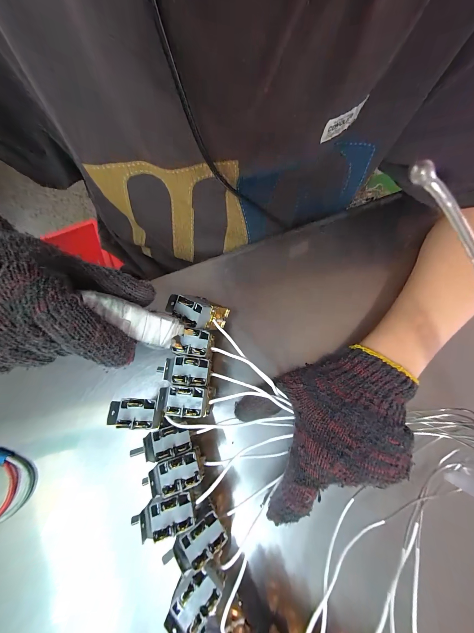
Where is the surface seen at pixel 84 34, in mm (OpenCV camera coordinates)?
(-97, -179, 149)

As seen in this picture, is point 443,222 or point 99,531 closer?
point 443,222

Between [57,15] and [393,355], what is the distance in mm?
328

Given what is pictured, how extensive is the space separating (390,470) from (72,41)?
1.216ft

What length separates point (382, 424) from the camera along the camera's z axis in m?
0.18

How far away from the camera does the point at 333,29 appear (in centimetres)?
15.5

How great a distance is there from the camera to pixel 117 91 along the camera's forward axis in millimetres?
173

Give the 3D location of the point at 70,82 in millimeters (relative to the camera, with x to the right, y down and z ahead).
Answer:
(-120, -168, 168)

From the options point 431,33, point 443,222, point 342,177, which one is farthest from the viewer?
point 342,177

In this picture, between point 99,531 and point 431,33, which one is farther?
point 99,531

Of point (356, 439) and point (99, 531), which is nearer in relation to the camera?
point (356, 439)

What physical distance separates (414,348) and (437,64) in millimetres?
225

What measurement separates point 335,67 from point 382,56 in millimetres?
35

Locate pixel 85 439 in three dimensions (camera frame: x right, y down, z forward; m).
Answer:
(-0.388, 0.315, 0.598)

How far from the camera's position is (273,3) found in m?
0.14

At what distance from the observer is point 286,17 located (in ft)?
0.48

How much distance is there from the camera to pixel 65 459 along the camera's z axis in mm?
549

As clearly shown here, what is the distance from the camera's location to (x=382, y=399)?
0.19 m

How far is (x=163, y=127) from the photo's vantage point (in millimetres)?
193

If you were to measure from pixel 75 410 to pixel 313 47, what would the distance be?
0.76m

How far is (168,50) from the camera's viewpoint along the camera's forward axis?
0.15 meters

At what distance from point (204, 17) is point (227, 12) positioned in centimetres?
1.4

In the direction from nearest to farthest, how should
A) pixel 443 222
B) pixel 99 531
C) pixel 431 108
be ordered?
pixel 431 108 < pixel 443 222 < pixel 99 531
